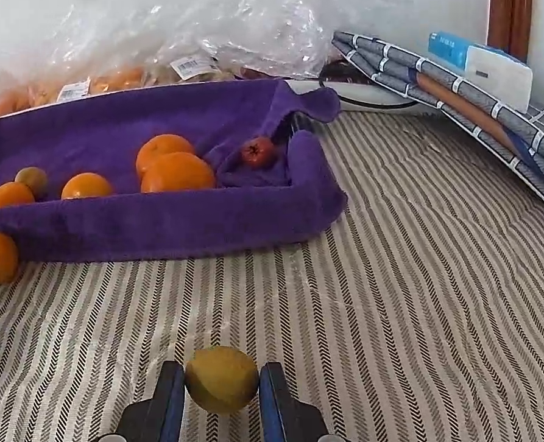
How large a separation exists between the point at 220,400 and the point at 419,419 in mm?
83

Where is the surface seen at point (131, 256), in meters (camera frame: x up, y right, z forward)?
(-0.019, -0.078, 0.199)

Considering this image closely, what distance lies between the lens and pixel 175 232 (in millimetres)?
193

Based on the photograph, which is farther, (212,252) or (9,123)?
(9,123)

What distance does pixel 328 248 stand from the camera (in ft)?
0.692

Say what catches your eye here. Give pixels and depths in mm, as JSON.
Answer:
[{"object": "small red fruit", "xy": [256, 151], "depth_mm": 255}, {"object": "purple towel", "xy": [154, 223], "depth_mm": 191}, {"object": "small yellow-green fruit", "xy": [221, 379], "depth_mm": 109}, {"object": "striped quilt", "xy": [428, 326], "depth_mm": 167}]

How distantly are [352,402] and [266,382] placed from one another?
0.054m

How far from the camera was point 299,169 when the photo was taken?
0.223m

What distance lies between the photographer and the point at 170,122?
339 mm

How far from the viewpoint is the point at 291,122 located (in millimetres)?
282

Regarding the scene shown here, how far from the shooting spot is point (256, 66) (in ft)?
1.232

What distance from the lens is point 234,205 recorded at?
189mm

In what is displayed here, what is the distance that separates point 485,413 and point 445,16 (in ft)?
1.898

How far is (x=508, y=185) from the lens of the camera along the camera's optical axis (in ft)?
0.918

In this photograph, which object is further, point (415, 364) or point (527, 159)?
point (527, 159)

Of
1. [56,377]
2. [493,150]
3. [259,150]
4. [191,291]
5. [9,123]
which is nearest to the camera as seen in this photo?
[56,377]

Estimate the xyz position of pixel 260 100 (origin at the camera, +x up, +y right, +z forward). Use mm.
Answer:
(115, -8, 343)

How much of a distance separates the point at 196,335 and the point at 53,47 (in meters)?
0.498
